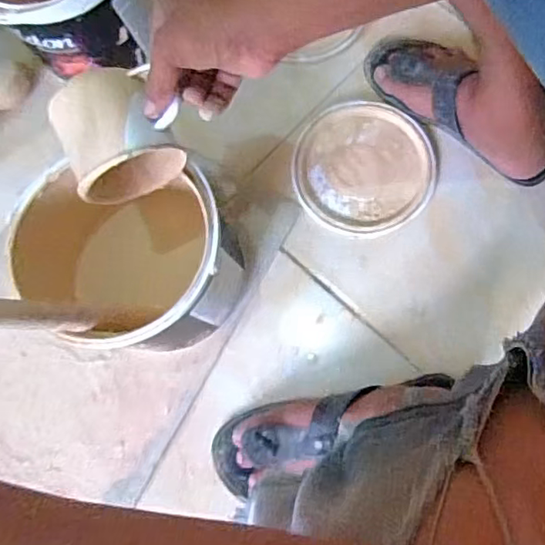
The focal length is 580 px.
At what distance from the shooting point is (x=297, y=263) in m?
0.712

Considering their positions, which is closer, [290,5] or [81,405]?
[290,5]

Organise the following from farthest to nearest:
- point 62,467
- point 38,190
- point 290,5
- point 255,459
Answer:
point 62,467, point 255,459, point 38,190, point 290,5

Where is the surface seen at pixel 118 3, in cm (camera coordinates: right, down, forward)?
(-17.3, -31.1, 67.7)

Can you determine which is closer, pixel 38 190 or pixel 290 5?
pixel 290 5

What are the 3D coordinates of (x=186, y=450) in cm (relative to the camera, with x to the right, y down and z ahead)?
(-8.6, 18.9, 69.9)

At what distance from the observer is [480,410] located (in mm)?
234

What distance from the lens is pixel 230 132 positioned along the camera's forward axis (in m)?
0.746

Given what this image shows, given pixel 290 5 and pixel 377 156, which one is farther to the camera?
pixel 377 156

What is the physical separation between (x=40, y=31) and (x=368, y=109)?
0.382 metres

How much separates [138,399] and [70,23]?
1.375 feet

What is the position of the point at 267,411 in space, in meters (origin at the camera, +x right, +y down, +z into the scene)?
(0.002, 0.147, 0.672)

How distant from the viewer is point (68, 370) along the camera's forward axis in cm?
71.2

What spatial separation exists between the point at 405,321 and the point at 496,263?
0.426ft

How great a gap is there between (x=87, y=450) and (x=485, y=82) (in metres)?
0.583

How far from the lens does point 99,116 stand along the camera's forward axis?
48.5 centimetres

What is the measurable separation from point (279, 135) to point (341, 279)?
206mm

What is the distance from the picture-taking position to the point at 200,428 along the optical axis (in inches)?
27.62

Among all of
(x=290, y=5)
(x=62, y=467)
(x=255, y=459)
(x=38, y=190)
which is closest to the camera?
(x=290, y=5)

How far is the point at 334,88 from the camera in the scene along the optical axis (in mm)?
745

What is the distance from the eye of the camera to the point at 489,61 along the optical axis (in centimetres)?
54.0

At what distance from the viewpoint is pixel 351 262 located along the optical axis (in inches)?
27.71

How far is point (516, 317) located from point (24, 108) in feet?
2.250
